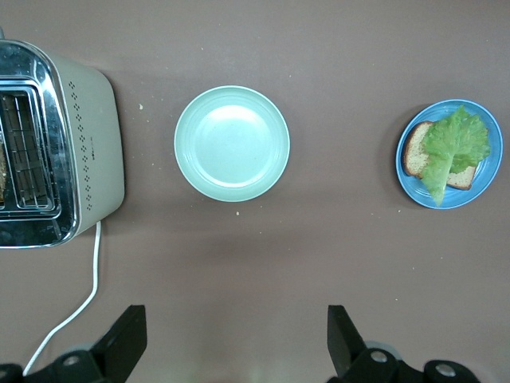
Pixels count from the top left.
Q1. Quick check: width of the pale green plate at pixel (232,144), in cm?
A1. About 20.0 cm.

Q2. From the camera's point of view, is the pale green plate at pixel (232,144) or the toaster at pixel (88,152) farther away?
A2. The pale green plate is the more distant one.

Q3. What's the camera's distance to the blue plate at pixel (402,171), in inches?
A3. Roughly 22.5 in.

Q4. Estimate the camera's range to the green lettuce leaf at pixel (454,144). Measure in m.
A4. Roughly 0.527 m from the viewpoint.

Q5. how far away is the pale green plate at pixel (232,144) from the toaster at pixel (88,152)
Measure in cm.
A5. It's about 23.0 cm.

